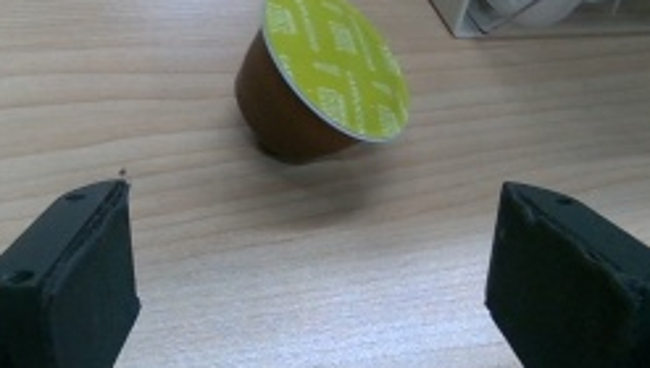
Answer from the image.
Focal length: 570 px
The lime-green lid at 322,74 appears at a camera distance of 154 mm.
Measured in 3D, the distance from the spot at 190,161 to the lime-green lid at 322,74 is 49 mm.
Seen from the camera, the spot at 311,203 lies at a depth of 173 mm.
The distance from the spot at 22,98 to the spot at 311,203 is 94 mm.
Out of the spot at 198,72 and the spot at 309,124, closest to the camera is the spot at 309,124.
